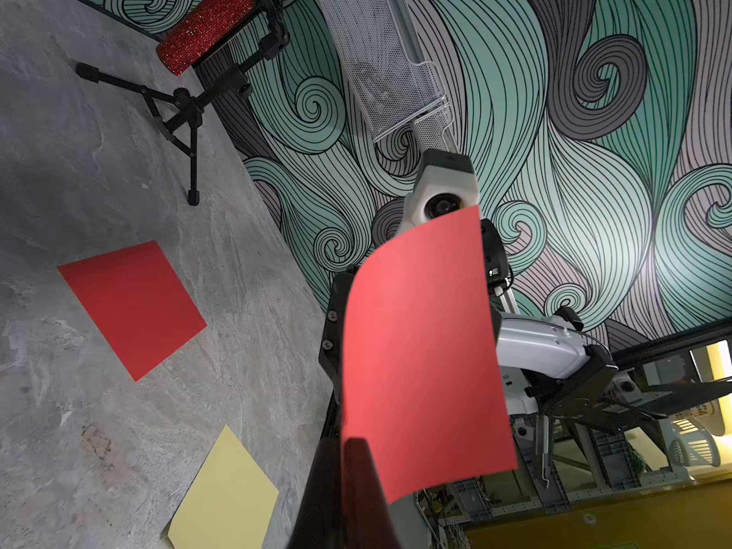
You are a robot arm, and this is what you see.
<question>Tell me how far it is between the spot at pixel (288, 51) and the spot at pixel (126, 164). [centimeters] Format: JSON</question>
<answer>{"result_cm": 46.0}</answer>
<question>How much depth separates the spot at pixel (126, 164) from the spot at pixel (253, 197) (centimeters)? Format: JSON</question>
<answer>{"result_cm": 28.4}</answer>
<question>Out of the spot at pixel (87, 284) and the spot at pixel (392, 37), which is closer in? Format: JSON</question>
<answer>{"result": "spot at pixel (87, 284)"}</answer>
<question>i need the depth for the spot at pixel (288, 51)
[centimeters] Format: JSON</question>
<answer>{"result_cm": 66.9}</answer>
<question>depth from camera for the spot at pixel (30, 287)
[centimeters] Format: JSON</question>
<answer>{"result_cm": 23.3}</answer>
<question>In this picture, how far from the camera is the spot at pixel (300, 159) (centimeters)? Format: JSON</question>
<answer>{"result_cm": 73.4}</answer>
